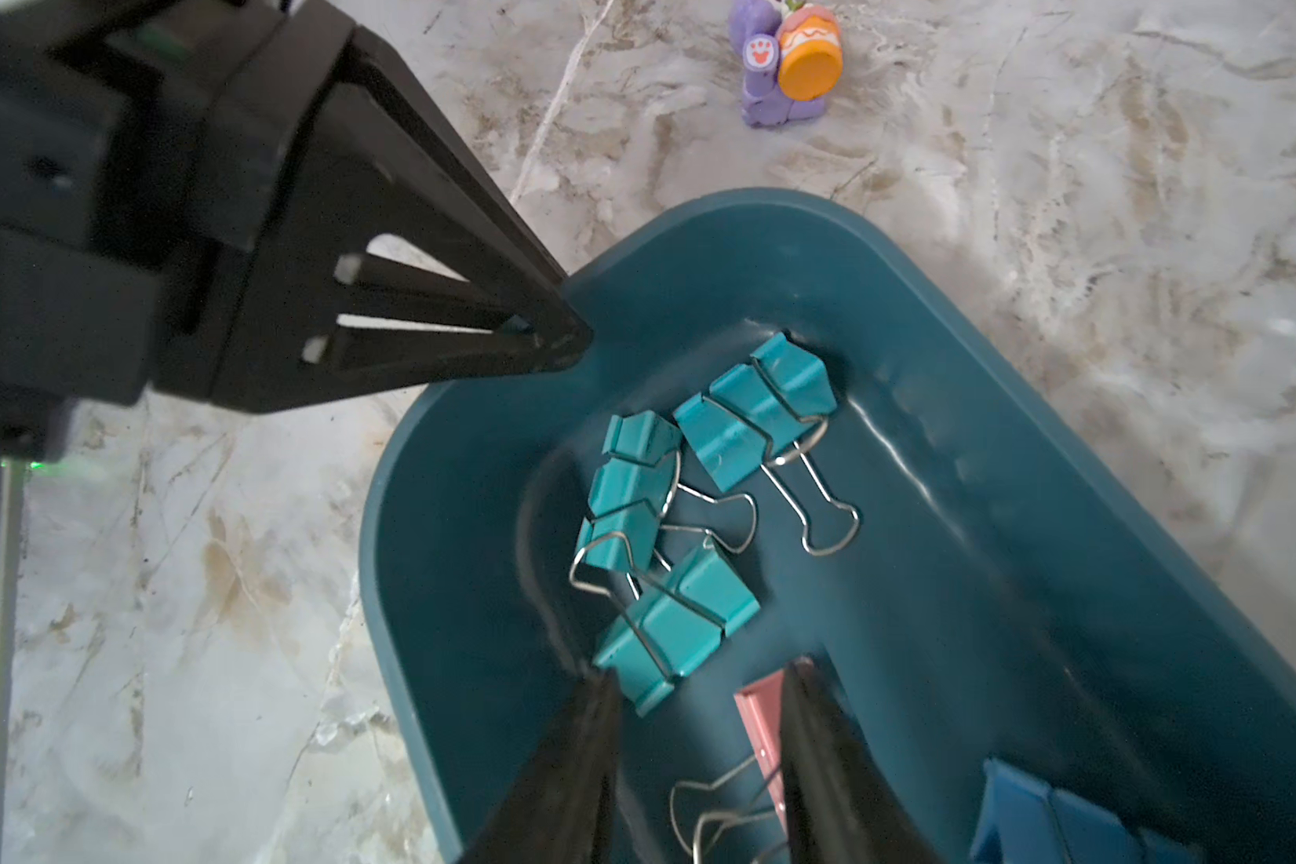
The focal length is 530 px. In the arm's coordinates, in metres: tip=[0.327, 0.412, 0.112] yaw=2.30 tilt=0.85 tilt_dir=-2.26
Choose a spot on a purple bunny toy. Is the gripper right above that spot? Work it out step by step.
Purple bunny toy: pixel (780, 52)
Going straight down, the gripper lands at: (744, 656)
Gap right in the picture: about 0.022 m
Gap up in the picture: about 0.203 m
Picture right, in the arm's axes = (cos(yaw), sin(yaw)) = (cos(2.30), sin(2.30)) = (-0.666, 0.746)
Picture up, in the arm's axes = (-sin(yaw), cos(yaw)) = (-0.746, -0.666)
Move = gap right * picture right + gap up * picture up = 0.022 * (-0.666, 0.746) + 0.203 * (-0.746, -0.666) = (-0.166, -0.119) m
Target = tip + move = (0.327, 0.412) + (-0.166, -0.119) = (0.161, 0.293) m
Distance to move = sqrt((-0.166)^2 + (-0.119)^2) = 0.204 m
Lined up (within 0.02 m)? 0.204 >= 0.02, so no
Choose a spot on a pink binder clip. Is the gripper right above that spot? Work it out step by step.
Pink binder clip: pixel (760, 705)
Going straight down, the gripper lands at: (744, 656)
Gap right in the picture: about 0.006 m
Gap up in the picture: about -0.012 m
Picture right, in the arm's axes = (cos(yaw), sin(yaw)) = (cos(2.30), sin(2.30)) = (-0.666, 0.746)
Picture up, in the arm's axes = (-sin(yaw), cos(yaw)) = (-0.746, -0.666)
Move = gap right * picture right + gap up * picture up = 0.006 * (-0.666, 0.746) + (-0.012) * (-0.746, -0.666) = (0.005, 0.012) m
Target = tip + move = (0.327, 0.412) + (0.005, 0.012) = (0.332, 0.424) m
Distance to move = sqrt(0.005^2 + 0.012^2) = 0.013 m
Lined up (within 0.02 m)? 0.013 < 0.02, so yes
